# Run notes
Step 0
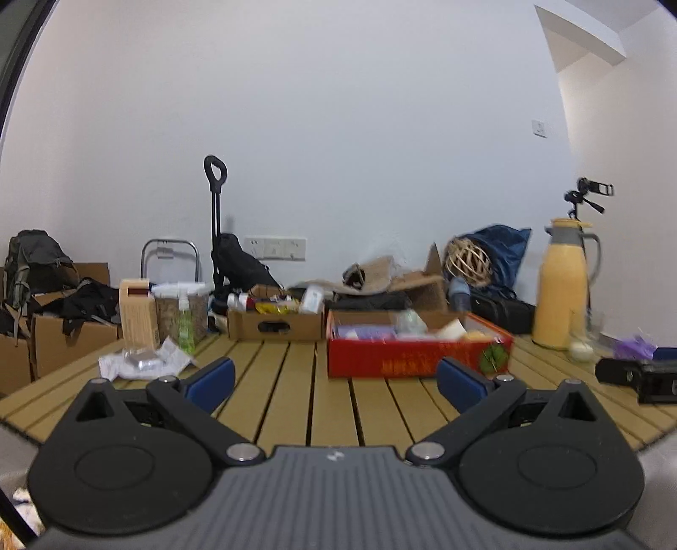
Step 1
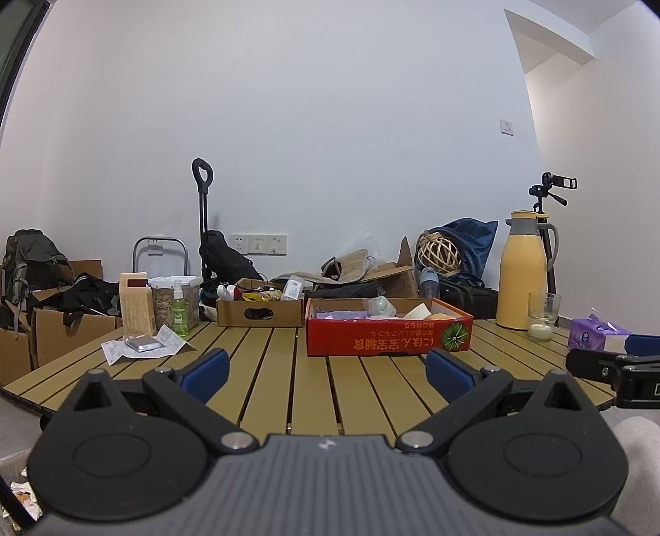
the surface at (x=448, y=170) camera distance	135.1cm
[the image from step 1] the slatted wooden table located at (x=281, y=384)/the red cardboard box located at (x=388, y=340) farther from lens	The red cardboard box
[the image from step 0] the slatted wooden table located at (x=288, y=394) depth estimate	44.1cm
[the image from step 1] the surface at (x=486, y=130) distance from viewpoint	134.3cm
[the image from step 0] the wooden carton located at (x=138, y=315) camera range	54.6cm
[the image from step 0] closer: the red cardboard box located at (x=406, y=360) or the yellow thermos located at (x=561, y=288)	The red cardboard box
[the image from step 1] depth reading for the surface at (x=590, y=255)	169.9cm
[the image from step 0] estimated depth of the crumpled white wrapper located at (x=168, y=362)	51.4cm
